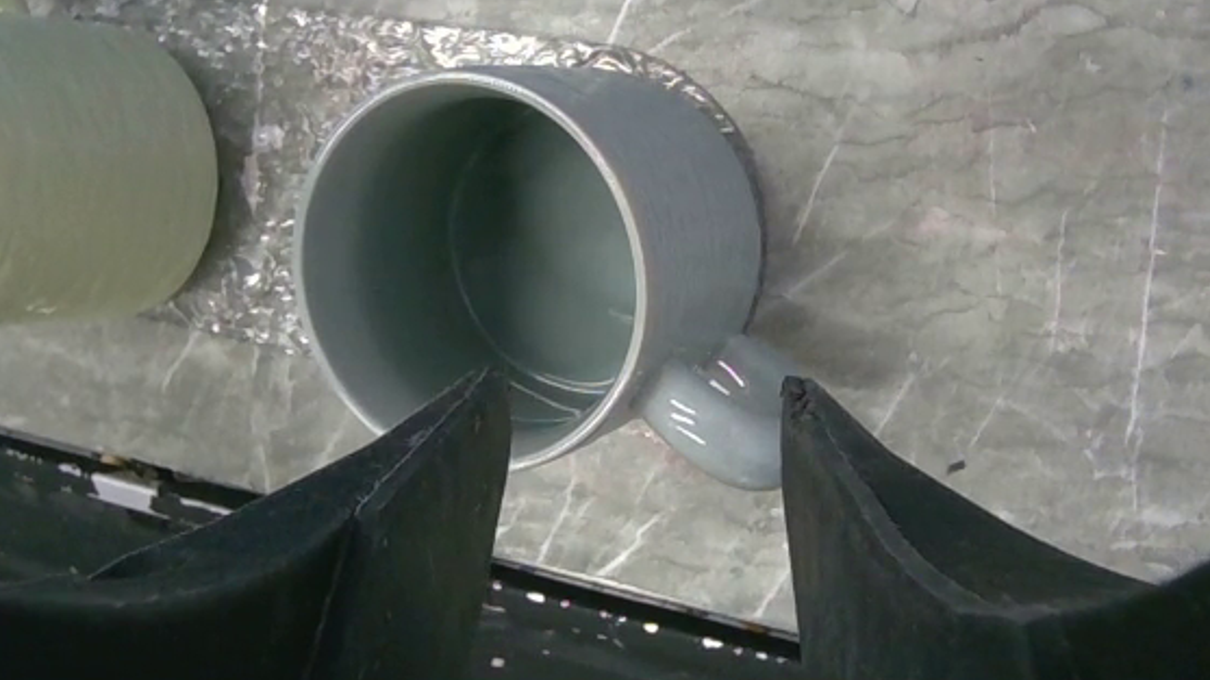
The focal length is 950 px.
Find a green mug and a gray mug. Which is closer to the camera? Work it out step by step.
Green mug: pixel (27, 207), depth ≈ 26.2 cm
Gray mug: pixel (526, 240), depth ≈ 29.1 cm
Compare the depths: 26.2 < 29.1
Answer: green mug
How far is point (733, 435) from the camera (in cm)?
20.5
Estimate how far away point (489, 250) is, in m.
0.294
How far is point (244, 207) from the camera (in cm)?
33.1
